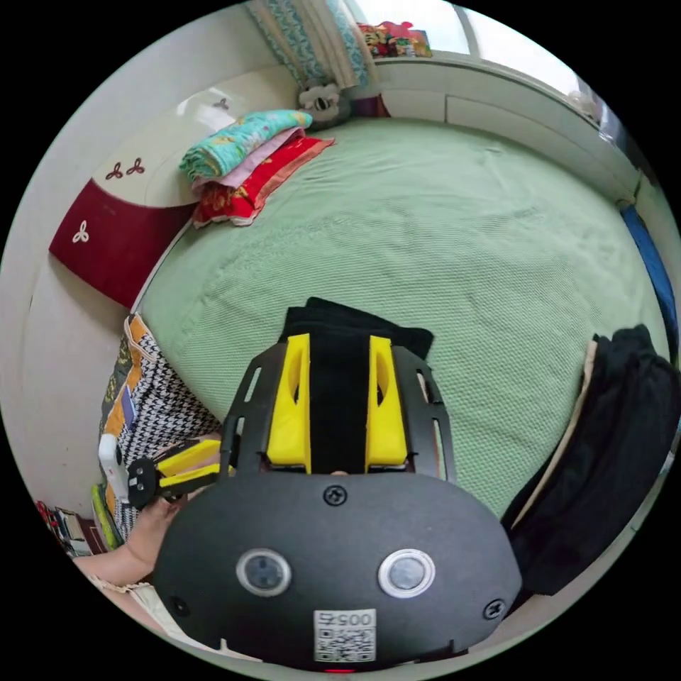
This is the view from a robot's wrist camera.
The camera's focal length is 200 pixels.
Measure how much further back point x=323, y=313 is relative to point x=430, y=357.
around 5.7cm

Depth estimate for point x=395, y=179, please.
around 41.5cm

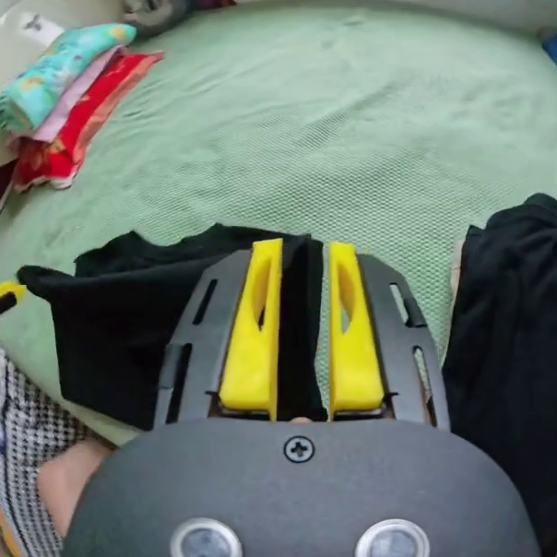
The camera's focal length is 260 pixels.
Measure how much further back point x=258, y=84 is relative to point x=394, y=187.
around 15.0cm

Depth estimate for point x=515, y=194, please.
around 28.4cm

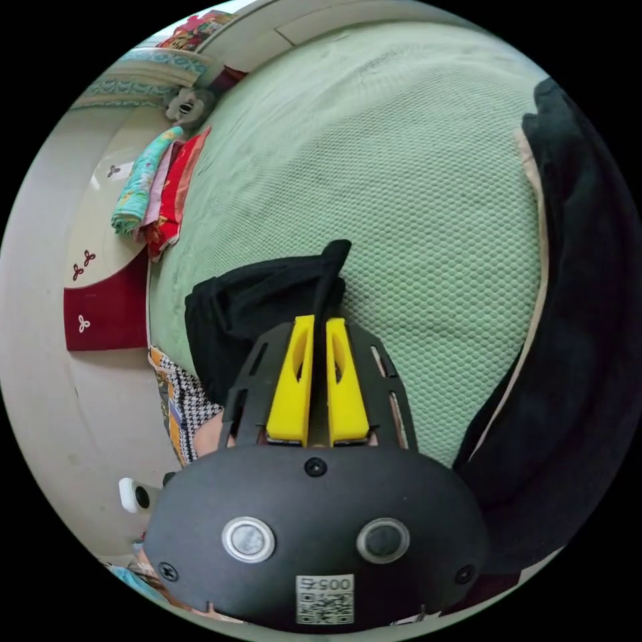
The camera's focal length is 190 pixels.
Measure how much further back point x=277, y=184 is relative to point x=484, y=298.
around 11.5cm

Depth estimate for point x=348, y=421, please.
around 6.3cm

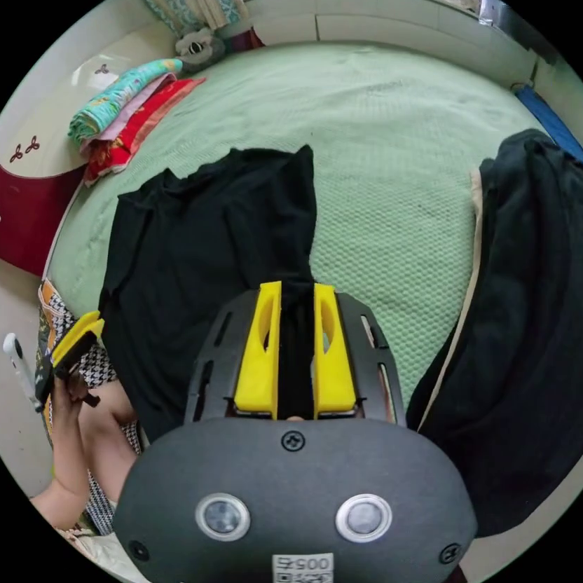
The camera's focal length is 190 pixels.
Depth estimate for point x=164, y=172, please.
around 29.7cm

